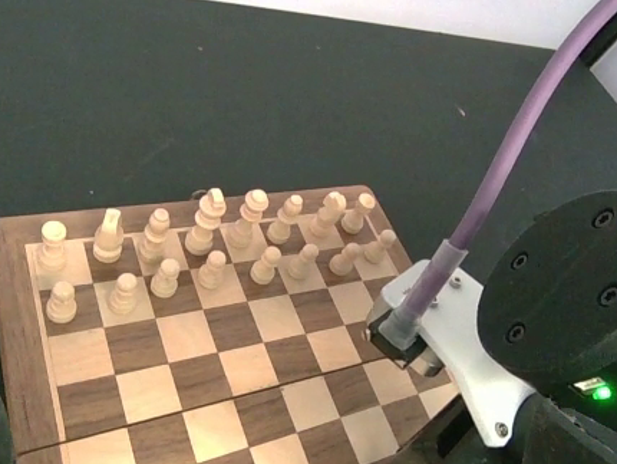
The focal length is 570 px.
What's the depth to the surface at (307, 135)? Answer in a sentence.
Relative to the camera, the surface at (307, 135) sits at a depth of 51.8 cm.
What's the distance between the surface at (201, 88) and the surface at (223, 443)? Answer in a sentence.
The surface at (201, 88) and the surface at (223, 443) are 31.9 cm apart.
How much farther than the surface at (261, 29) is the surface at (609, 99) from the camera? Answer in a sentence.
Relative to the camera, the surface at (609, 99) is deeper than the surface at (261, 29) by 21.4 cm.
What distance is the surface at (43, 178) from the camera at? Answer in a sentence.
In this image, the depth of the surface at (43, 178) is roughly 38.3 cm.
